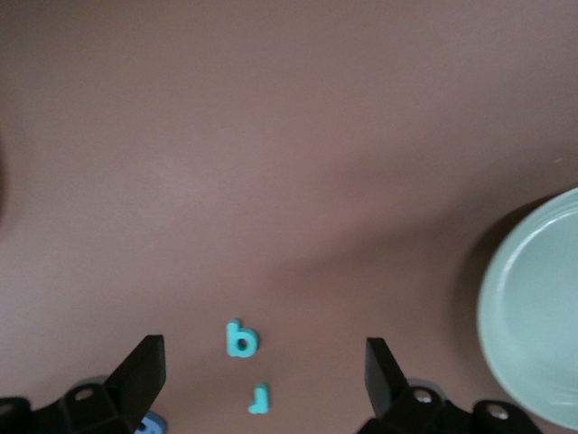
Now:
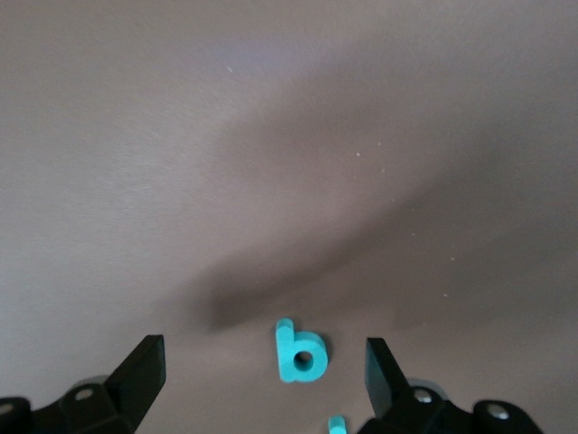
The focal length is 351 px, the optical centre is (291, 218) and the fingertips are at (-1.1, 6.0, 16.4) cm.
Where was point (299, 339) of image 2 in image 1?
[240, 331]
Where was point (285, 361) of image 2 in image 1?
[231, 344]
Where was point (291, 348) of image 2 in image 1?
[235, 336]
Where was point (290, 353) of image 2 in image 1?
[234, 339]
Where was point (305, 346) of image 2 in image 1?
[243, 335]
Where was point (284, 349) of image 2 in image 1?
[231, 336]
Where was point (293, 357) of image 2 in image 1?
[236, 342]
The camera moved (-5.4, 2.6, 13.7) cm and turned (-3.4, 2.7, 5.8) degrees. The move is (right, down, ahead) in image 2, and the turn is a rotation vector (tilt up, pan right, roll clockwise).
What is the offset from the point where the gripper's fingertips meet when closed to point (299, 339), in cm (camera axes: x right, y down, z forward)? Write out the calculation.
Same point in image 1: (240, 331)
Lens distortion: small
With the camera's turn undone = (240, 331) rotated by (3.4, -2.7, -5.8) degrees = (235, 314)
Disparity in x = 235 - 299 = -64 px
Pixels from centre = 235 - 291 = -56 px
Depth = (focal length * move right - pixels from centre * move ahead) / disparity = (351 * (-5.4) - (-56) * 13.7) / (-64) = (-1895.4 - (-767.2)) / (-64) = -1128.2 / (-64) = 17.6 cm
Right of the camera = (x - centre x) * depth / focal length = (299 - 291) * 17.6 / 351 = 0.4 cm
Down from the camera = (y - centre y) * depth / focal length = (339 - 218) * 17.6 / 351 = 6.1 cm
From the fingertips = (right, down, depth) - fingertips = (0.4, 6.1, 17.6) - (-1.1, 6.0, 16.4) = (1.5, 0.1, 1.2) cm
Between the fingers? maybe
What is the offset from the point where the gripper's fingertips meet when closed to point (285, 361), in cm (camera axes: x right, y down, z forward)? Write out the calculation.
Same point in image 1: (231, 344)
Lens distortion: small
With the camera's turn undone = (231, 344) rotated by (3.4, -2.7, -5.8) degrees = (227, 328)
Disparity in x = 227 - 285 = -58 px
Pixels from centre = 227 - 291 = -64 px
Depth = (focal length * move right - pixels from centre * move ahead) / disparity = (351 * (-5.4) - (-64) * 13.7) / (-58) = (-1895.4 - (-876.8)) / (-58) = -1018.6 / (-58) = 17.6 cm
Right of the camera = (x - centre x) * depth / focal length = (285 - 291) * 17.6 / 351 = -0.3 cm
Down from the camera = (y - centre y) * depth / focal length = (361 - 218) * 17.6 / 351 = 7.2 cm
From the fingertips = (right, down, depth) - fingertips = (-0.3, 7.2, 17.6) - (-1.1, 6.0, 16.4) = (0.8, 1.2, 1.2) cm
Between the fingers? maybe
